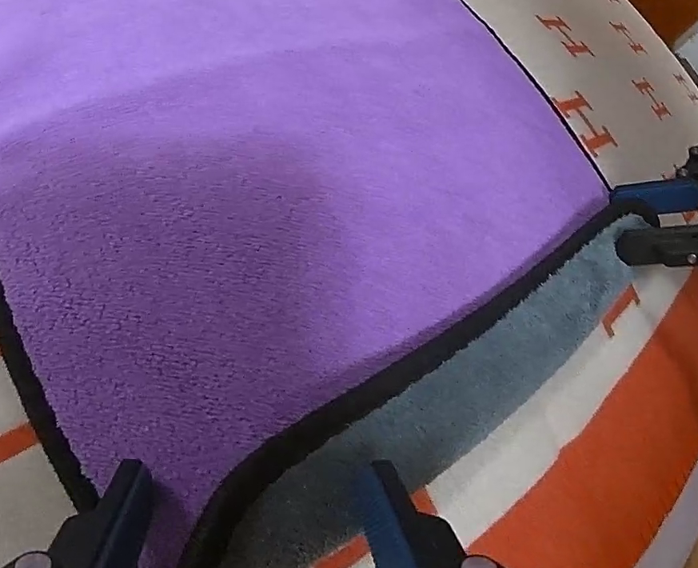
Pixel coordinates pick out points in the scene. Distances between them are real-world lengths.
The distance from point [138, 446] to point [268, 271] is 66mm.
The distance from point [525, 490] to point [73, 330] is 165mm.
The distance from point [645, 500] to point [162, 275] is 237mm.
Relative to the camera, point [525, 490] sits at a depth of 166mm.
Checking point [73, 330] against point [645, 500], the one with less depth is point [73, 330].
